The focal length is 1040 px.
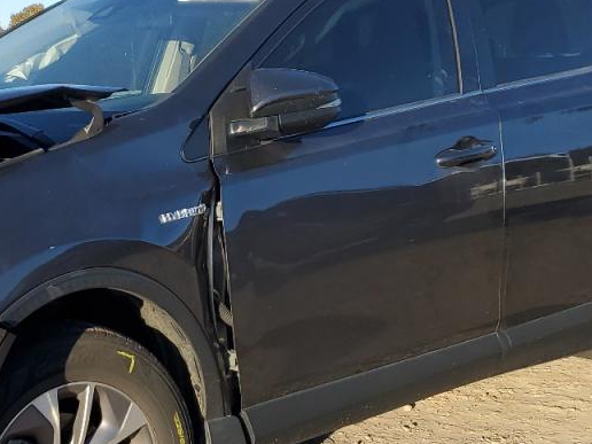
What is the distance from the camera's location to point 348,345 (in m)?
3.48

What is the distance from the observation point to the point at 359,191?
11.4 ft

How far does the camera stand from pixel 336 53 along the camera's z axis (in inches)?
144

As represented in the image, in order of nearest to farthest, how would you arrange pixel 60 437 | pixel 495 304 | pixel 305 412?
1. pixel 60 437
2. pixel 305 412
3. pixel 495 304

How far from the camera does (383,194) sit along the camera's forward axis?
3.55 meters

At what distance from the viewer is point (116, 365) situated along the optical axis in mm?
2867

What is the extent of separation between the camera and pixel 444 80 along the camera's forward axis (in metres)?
3.94

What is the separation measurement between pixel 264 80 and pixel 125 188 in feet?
1.88

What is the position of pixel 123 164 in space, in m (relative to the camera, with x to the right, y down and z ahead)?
(-0.49, -0.16, 2.96)

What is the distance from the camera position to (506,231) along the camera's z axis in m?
3.98

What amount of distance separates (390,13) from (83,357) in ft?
5.90

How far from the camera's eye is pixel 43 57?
4.06m

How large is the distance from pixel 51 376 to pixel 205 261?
0.61 metres

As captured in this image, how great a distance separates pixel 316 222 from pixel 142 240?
2.08 feet

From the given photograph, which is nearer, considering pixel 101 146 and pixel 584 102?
pixel 101 146

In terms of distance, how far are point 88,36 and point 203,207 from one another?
4.19ft

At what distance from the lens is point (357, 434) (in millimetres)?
4474

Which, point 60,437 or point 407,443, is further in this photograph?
point 407,443

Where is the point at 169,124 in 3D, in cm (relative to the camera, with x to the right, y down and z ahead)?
(-38, -29, 310)

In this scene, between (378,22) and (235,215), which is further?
(378,22)

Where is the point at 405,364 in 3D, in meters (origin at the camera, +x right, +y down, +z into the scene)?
(0.38, 0.50, 3.71)

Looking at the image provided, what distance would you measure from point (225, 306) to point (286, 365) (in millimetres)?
312

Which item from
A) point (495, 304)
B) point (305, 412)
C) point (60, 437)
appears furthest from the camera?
point (495, 304)
